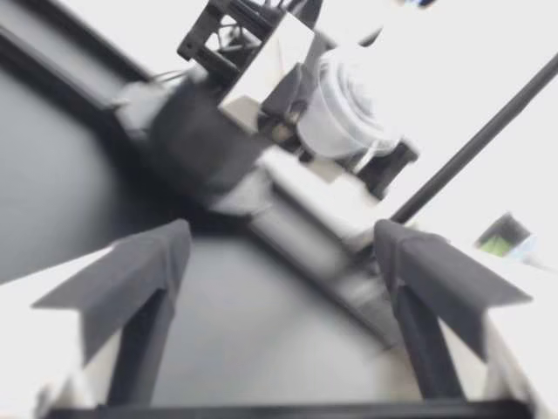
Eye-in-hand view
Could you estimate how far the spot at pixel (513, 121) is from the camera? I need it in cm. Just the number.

74

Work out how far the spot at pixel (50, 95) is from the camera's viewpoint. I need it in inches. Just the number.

22

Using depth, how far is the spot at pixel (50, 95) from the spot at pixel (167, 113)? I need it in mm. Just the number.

125

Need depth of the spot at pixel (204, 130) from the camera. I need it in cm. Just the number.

51

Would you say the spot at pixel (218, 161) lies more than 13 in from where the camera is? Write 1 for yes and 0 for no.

1

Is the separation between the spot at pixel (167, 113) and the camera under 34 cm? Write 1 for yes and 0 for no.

0

